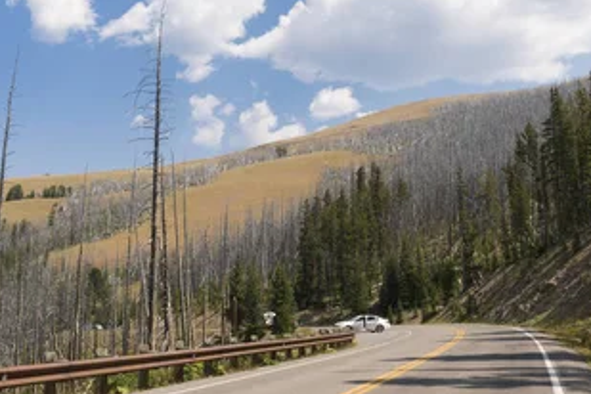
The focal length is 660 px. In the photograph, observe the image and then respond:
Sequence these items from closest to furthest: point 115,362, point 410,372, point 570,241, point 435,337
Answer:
point 115,362, point 410,372, point 435,337, point 570,241

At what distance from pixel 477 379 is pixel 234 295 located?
6441 cm

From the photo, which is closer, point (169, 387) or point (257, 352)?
point (169, 387)

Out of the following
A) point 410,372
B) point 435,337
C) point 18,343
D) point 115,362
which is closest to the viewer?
point 115,362

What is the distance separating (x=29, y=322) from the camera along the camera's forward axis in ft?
255

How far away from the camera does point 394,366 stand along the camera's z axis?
63.4 feet

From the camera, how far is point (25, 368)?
1179cm

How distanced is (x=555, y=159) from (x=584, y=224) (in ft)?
25.4

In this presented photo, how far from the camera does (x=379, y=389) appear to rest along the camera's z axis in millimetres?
13709

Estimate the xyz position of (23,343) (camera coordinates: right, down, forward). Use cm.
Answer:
(-2710, 1443, 6530)

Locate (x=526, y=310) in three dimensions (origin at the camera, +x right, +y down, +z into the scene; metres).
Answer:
(19.97, 9.69, 59.91)

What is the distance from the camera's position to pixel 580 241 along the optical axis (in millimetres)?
65254

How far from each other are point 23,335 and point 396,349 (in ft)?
161

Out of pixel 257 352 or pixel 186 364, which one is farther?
pixel 257 352

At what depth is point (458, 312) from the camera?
267 feet

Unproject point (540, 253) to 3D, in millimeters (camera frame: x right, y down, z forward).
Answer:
(27149, 6051, 76405)

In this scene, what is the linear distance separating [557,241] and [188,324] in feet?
154

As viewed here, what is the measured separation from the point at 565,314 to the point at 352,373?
122 ft

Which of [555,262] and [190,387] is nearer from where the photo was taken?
[190,387]

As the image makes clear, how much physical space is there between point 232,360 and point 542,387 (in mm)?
10737

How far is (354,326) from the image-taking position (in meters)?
57.0

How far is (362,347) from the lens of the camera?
32485 millimetres

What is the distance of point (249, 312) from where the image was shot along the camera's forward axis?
7823cm
